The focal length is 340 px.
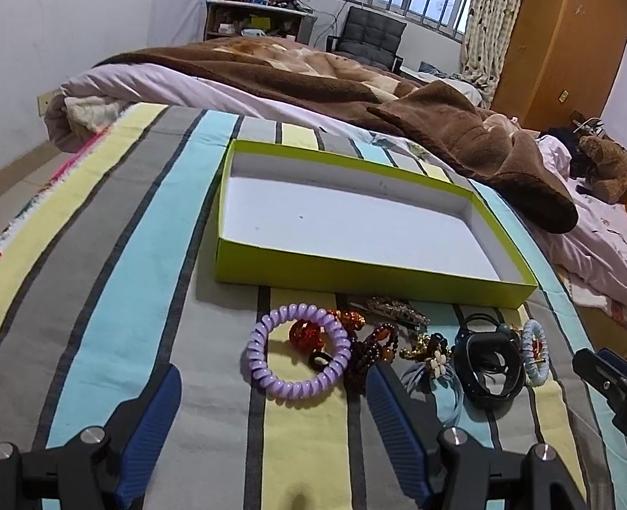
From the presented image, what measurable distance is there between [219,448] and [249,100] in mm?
597

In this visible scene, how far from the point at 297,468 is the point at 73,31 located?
1.603 metres

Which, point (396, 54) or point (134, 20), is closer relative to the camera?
point (134, 20)

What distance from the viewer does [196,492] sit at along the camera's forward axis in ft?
0.366

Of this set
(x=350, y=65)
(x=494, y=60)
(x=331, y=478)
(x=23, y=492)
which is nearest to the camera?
(x=23, y=492)

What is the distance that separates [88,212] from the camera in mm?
216

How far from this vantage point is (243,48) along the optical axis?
909 mm

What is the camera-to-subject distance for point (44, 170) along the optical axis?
1036 mm

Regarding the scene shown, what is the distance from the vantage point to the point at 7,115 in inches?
29.91

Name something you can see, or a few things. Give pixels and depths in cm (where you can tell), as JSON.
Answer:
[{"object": "pale blue spiral band", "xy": [535, 353]}, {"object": "shallow lime-green box", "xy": [365, 274], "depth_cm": 21.5}, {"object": "striped cloth", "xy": [102, 287], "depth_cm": 17.3}, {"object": "purple spiral band", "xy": [297, 359]}, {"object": "black band", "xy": [490, 369]}]

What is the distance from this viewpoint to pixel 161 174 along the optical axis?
0.909 ft

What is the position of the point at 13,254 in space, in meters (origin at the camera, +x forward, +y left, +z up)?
(0.163, 0.204, 0.005)

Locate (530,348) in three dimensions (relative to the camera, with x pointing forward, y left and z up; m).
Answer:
(0.214, -0.170, -0.067)

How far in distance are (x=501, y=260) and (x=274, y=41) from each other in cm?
151.4

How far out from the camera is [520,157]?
0.586 m

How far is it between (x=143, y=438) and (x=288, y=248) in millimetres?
184

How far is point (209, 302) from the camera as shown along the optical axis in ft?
0.628

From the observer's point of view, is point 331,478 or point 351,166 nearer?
point 331,478
